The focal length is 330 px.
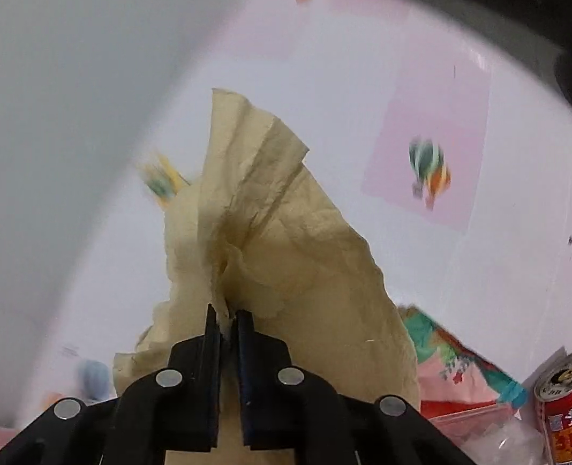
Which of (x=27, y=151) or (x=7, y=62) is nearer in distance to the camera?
(x=7, y=62)

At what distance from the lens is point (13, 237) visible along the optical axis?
0.796 feet

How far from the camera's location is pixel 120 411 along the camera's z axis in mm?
57

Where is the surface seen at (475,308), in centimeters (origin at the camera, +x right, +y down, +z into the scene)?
(15.5, 5.9, 22.8)

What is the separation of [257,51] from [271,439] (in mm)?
371

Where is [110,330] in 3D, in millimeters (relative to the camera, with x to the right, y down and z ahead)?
(-166, 96, 273)

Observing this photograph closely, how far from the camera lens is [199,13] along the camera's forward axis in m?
0.34

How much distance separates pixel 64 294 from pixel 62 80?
22.8 cm

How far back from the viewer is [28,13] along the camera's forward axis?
16.3 cm

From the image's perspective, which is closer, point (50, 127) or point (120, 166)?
point (50, 127)

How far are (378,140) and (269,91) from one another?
12.2 cm

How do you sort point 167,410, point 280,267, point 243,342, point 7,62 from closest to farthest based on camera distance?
point 167,410 < point 243,342 < point 280,267 < point 7,62

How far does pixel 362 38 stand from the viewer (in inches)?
12.40

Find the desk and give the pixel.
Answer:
[497, 105]

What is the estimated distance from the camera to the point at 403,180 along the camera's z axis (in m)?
0.27

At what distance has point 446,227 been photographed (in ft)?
0.82

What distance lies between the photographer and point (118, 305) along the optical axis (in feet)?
0.92

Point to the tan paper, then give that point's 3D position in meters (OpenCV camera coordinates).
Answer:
(283, 266), at (-0.001, 0.013, 0.129)

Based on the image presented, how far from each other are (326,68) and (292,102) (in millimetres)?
56
